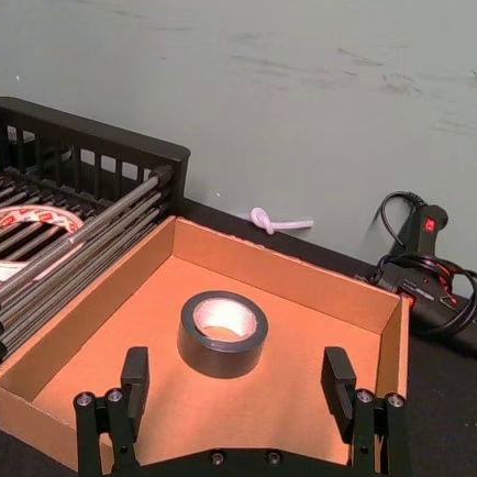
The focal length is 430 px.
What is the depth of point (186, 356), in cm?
28.7
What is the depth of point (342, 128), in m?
0.398
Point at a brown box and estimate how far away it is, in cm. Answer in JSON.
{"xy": [314, 307], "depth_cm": 35.6}
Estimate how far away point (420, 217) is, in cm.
37.4
